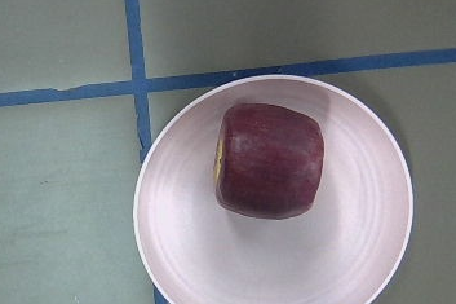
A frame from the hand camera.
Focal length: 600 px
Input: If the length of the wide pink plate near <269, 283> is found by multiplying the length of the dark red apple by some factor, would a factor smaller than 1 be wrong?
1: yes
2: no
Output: 1
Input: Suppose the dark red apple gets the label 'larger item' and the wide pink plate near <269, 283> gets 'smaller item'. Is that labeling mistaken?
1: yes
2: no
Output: 1
